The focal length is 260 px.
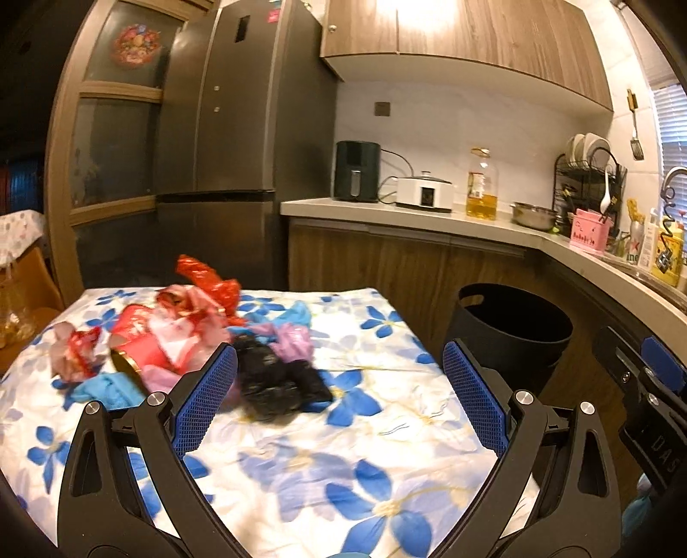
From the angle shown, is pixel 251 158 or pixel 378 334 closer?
pixel 378 334

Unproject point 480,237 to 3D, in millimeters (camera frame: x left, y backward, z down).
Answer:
(-473, -791, -123)

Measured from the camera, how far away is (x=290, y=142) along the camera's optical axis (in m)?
0.95

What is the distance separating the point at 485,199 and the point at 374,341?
38.64 inches

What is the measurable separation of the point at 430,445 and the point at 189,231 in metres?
1.16

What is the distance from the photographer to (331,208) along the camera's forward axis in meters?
0.92

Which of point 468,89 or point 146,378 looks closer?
point 146,378

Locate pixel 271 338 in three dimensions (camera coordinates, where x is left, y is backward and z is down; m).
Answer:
(0.089, -0.319, 0.082)

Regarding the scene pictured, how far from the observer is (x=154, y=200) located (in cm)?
108.4

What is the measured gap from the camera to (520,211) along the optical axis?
1.03 meters

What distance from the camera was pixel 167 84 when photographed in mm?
838

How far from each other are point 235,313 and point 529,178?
153.6 cm

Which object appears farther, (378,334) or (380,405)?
(378,334)

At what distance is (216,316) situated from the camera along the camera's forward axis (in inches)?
10.87

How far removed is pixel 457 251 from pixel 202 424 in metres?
0.91

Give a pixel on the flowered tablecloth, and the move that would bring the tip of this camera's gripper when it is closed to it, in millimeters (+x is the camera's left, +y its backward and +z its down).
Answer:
(365, 429), offset (-25, -101, 124)

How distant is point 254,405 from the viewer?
22.1 cm

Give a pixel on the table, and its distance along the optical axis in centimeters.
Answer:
(386,343), 40.5 centimeters

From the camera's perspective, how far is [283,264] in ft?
3.44
